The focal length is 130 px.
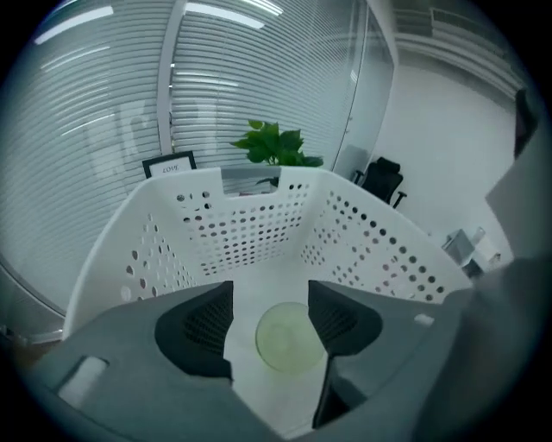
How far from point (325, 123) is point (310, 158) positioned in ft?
1.747

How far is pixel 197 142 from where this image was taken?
1.218ft

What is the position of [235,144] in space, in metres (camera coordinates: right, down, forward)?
(-0.123, -0.230, 0.355)

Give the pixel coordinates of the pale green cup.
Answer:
(289, 337)

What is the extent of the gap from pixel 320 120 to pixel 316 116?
49 mm

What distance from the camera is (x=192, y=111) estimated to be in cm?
29.9

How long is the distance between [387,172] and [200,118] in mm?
2182

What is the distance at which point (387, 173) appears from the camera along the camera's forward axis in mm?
1450

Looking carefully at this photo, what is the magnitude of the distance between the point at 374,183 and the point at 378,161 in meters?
0.339

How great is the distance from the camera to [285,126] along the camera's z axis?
543 millimetres

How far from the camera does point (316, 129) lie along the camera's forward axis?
0.659m

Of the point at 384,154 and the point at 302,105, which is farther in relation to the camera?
the point at 384,154

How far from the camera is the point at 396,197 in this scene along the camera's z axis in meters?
1.563

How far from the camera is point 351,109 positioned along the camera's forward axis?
0.716 m

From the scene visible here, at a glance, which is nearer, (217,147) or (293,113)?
(217,147)

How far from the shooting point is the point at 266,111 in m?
0.446

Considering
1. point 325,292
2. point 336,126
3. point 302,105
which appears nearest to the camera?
point 325,292

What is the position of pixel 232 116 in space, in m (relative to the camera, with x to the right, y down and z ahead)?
(-0.156, -0.377, 0.385)
